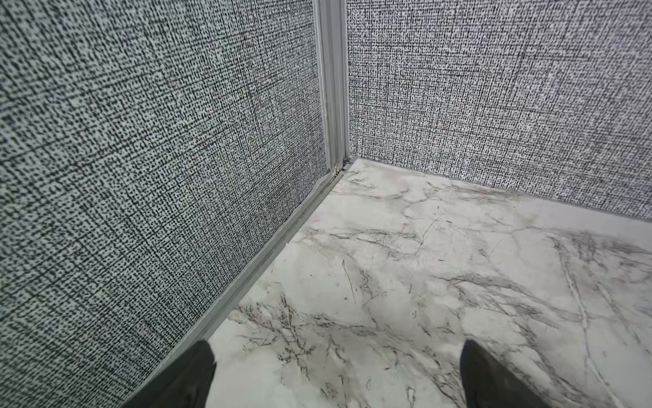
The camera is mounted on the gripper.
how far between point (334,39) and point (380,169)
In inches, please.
They're about 9.1 in apart.
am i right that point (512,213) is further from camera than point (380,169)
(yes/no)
no
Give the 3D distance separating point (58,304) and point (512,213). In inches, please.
~21.2 in
